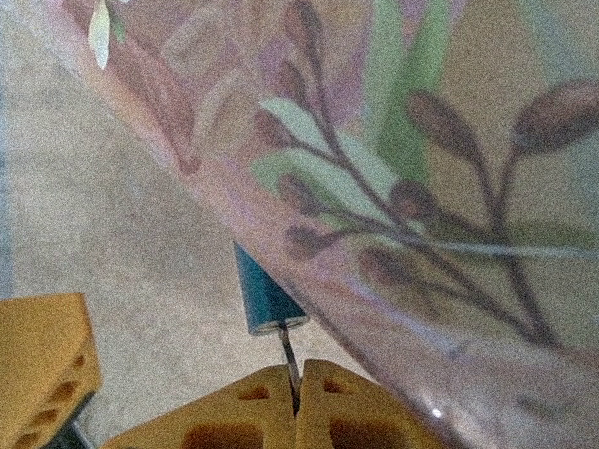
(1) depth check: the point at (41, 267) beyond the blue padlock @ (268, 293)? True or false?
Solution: True.
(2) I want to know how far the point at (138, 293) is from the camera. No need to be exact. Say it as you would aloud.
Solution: Twenty-eight centimetres.
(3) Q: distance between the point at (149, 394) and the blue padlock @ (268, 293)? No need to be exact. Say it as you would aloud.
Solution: Twenty-three centimetres.
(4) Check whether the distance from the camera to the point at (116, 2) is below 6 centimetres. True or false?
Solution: False.
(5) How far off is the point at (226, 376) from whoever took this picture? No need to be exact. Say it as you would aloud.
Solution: Twenty-two centimetres.
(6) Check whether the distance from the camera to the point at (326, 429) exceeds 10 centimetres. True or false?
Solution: False.
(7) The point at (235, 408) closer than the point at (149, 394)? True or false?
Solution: True.
